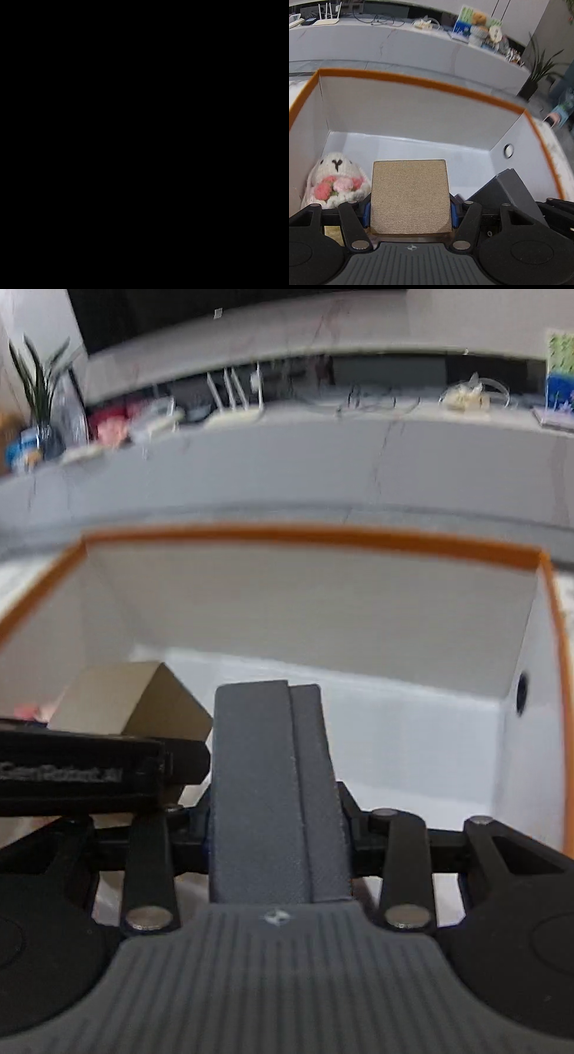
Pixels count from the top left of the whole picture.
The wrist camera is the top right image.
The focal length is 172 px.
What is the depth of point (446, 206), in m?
0.11
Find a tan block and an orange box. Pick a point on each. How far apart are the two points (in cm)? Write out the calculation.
Tan block: pixel (409, 196), depth ≈ 11.3 cm
Orange box: pixel (295, 101), depth ≈ 13.1 cm
Gap across the image ≈ 13.4 cm
Depth gap = 13.1 - 11.3 = 1.8 cm
Distance = √(gap across the image² + depth gap²) = √(13.4² + 1.8²) = 13.5 cm
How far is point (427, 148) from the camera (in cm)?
27.5
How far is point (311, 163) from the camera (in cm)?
18.7
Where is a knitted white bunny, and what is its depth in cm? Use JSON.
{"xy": [337, 180], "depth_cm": 14.1}
